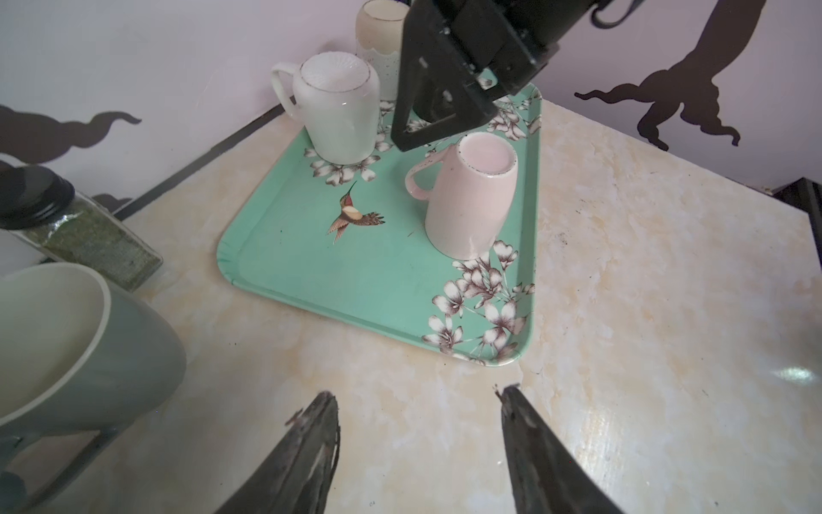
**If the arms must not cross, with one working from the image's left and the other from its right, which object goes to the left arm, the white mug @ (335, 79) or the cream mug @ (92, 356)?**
the cream mug

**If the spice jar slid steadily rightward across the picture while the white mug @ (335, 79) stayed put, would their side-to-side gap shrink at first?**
yes

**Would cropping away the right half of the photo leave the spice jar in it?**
yes

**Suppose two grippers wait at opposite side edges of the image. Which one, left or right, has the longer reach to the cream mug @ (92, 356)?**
right

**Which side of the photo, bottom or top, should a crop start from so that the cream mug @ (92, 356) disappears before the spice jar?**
bottom

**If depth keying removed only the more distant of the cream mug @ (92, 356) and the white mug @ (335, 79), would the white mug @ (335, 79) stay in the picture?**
no

